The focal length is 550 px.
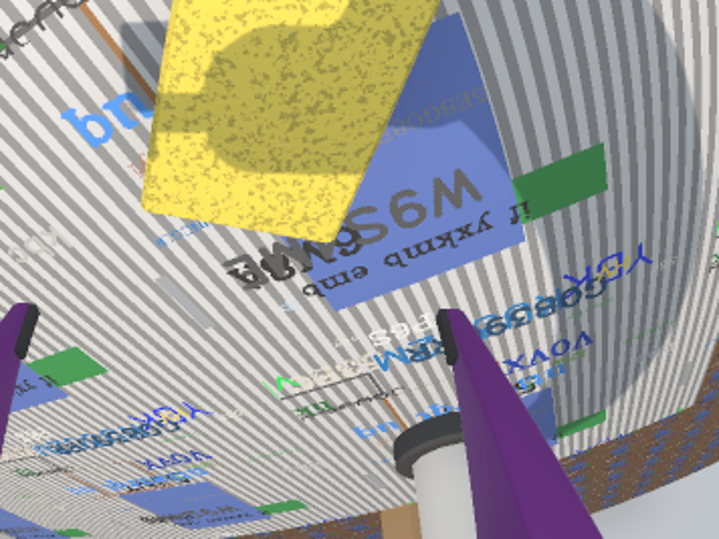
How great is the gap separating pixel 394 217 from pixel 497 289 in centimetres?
8.3

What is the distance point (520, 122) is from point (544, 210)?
55 mm

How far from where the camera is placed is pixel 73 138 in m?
0.185

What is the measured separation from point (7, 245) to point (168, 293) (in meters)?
0.083

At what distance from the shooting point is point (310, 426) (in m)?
0.377

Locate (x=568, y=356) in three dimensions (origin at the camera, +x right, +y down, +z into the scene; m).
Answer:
(0.144, 0.059, 0.356)

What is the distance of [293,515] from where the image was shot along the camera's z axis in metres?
0.528

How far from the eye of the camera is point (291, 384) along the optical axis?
33.1cm

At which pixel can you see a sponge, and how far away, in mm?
[283, 59], 151 mm

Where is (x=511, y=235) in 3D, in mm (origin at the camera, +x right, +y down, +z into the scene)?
(74, -16, 260)

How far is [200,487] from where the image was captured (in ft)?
1.472

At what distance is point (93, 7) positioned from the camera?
15.0 centimetres

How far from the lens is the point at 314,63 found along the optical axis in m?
0.153

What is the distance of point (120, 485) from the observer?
17.23 inches
